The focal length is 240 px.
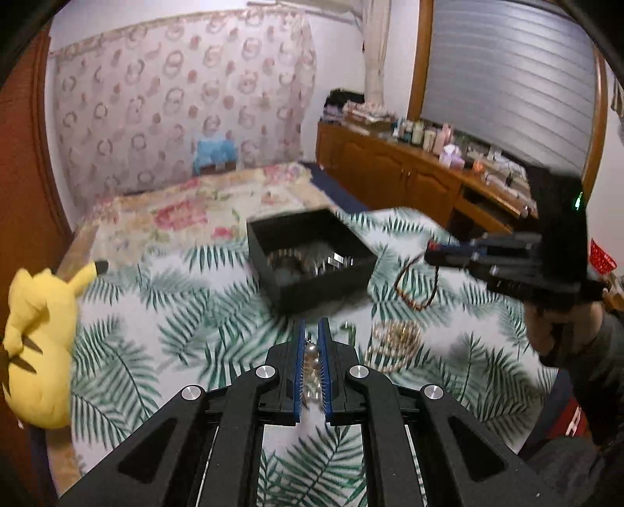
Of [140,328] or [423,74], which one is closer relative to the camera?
[140,328]

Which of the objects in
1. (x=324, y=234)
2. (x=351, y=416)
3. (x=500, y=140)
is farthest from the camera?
(x=500, y=140)

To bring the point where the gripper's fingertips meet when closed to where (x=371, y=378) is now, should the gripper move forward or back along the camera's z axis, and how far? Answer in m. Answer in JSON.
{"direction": "back", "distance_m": 0.055}

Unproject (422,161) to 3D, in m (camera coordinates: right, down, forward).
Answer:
(0.669, -0.632, 1.249)

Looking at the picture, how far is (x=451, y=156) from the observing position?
1.137 metres

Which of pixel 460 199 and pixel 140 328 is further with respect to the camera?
pixel 460 199

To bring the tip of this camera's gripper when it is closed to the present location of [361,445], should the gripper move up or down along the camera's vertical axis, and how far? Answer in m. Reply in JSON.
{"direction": "down", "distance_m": 0.129}

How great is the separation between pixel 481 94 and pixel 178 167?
2.420m

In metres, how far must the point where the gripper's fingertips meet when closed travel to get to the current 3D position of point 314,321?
0.145

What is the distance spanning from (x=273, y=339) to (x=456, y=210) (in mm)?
1323

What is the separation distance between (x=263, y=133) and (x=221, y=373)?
6.867 feet

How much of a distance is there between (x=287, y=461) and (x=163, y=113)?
2119 mm

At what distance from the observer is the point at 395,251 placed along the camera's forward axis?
390 mm

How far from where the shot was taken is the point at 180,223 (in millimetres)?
911

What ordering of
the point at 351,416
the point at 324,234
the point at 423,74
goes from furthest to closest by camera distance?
the point at 423,74 > the point at 324,234 > the point at 351,416

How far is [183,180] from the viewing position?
1.764 metres

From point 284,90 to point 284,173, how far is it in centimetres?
99.2

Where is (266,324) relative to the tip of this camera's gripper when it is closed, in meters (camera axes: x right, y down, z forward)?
(-0.051, 0.032, 0.133)

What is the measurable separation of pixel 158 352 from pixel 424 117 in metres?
2.160

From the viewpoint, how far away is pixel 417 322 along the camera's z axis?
28.2 cm

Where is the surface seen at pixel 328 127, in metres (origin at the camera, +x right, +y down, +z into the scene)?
(0.149, -1.256, 1.932)

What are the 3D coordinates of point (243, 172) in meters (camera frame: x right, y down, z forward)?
(-0.415, -0.564, 1.335)

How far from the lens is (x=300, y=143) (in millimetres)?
2065

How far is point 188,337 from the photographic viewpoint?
236 mm

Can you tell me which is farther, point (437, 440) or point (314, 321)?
point (314, 321)

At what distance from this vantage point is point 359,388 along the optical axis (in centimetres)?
7.3

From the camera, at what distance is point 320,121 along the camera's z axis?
2008 millimetres
